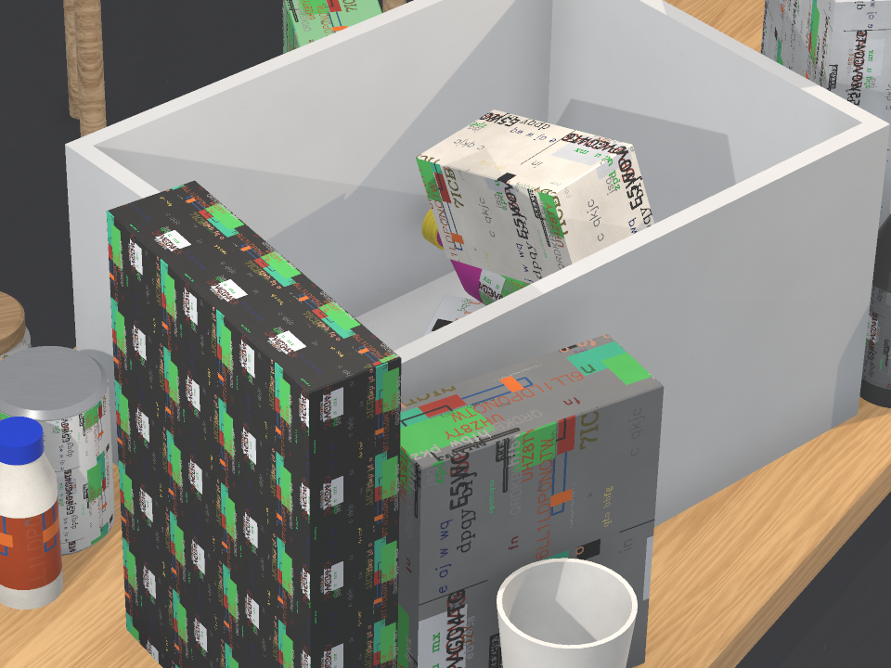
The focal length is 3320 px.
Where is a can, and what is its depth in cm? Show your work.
Position in the image: (68, 432)
Opposite edges: (51, 346), (62, 555)
Size in pixels = sqrt((62 - 51)**2 + (555 - 346)**2) = 209 px
True size ~ 12.6 cm
Depth = focal length * true size / size in pixels = 3320 * 12.6 / 209 = 200.2 cm
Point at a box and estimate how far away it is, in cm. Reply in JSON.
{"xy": [249, 449], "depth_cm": 173.6}
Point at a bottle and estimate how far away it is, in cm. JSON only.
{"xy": [28, 518], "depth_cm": 193.4}
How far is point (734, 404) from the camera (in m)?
2.046
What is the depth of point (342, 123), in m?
2.127
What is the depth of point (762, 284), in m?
2.008
